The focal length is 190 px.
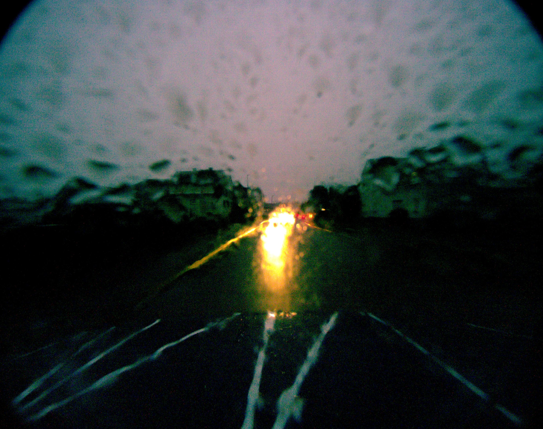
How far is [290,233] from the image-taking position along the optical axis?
643 inches

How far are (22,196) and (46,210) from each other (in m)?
43.1

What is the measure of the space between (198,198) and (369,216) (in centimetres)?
2771

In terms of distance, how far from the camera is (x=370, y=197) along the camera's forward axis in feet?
90.2

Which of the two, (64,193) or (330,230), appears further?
(64,193)

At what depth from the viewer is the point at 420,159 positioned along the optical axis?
66.3ft

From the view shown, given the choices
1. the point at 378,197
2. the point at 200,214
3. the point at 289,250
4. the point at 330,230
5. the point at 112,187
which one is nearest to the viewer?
the point at 289,250

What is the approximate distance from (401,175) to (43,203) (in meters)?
55.4

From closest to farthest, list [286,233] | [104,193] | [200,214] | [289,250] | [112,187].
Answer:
1. [289,250]
2. [286,233]
3. [200,214]
4. [104,193]
5. [112,187]

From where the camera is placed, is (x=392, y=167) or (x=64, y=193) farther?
(x=64, y=193)

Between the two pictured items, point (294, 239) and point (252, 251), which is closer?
point (252, 251)

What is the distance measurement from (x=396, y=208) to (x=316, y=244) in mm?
17166

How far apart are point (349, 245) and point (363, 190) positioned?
2272 centimetres

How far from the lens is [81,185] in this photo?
3725cm

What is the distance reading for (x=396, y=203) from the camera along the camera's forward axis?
73.4ft

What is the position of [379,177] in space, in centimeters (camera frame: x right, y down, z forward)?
(1413, -513, 2510)

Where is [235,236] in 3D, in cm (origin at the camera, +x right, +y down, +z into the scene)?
(-269, 143, 1386)

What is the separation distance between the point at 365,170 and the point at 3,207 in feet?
159

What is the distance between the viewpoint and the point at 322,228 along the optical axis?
70.7 feet

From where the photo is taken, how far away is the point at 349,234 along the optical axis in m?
15.1

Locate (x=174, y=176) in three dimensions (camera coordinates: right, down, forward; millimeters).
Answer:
(-18872, -7583, 36537)

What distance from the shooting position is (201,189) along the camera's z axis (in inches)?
1297

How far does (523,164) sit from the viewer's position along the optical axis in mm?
27246
